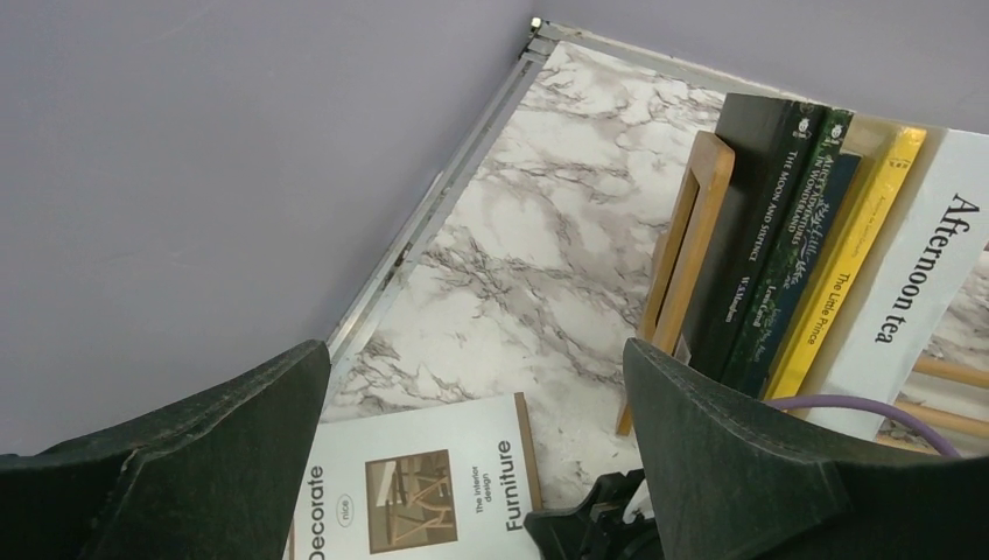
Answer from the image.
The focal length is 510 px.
Input: In this wrist-cam shot, is the yellow book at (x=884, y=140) on the left or the right side of the fingers?
Output: right
Input: What's the approach distance from the fingertips to the yellow book in centimeters?
Output: 14.9
